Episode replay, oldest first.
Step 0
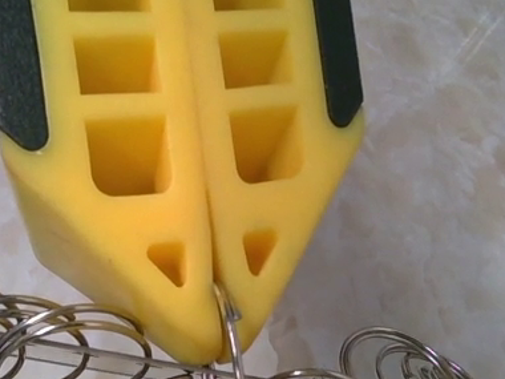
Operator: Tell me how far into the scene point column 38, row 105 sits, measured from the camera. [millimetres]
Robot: 64 mm from the camera.
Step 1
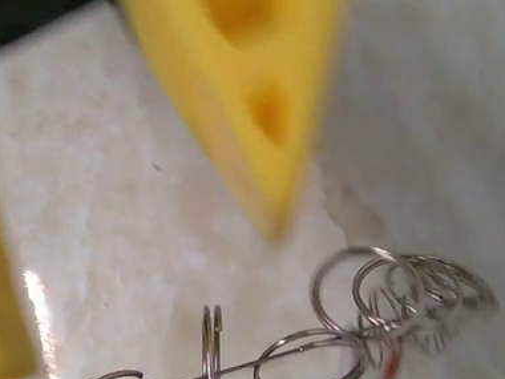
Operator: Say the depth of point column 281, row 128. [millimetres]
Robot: That's 65 mm.
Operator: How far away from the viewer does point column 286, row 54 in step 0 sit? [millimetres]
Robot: About 78 mm.
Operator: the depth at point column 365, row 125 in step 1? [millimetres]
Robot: Approximately 340 mm.
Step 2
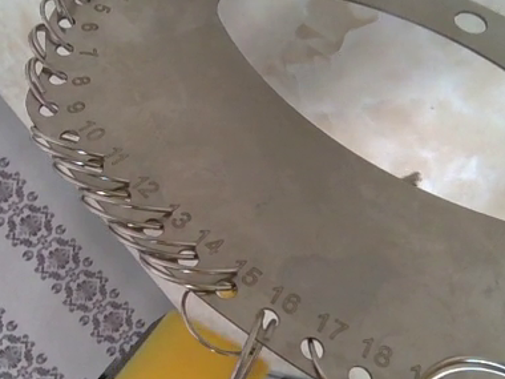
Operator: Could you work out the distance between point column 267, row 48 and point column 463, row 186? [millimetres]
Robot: Roughly 119 mm in a straight line.
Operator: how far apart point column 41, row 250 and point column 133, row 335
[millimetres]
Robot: The distance is about 179 mm.
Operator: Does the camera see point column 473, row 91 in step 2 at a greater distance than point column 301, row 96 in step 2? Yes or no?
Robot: no
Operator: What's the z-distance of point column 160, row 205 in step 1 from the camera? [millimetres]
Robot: The camera is 324 mm from point column 160, row 205 in step 1.
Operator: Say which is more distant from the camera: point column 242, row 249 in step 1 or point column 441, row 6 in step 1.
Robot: Point column 441, row 6 in step 1 is more distant.
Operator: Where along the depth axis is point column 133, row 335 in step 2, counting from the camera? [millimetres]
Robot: It's roughly 737 mm from the lens.
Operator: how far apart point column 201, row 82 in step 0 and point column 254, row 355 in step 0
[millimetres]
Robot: I get 270 mm.
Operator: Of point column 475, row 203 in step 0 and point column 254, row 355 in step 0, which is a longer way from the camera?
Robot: Point column 475, row 203 in step 0, by depth.
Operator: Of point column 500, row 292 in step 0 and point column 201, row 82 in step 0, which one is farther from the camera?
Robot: It's point column 500, row 292 in step 0.
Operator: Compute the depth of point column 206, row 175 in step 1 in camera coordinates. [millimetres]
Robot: I'd say 331 mm.
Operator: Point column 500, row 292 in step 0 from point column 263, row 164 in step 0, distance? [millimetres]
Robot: Roughly 368 mm.
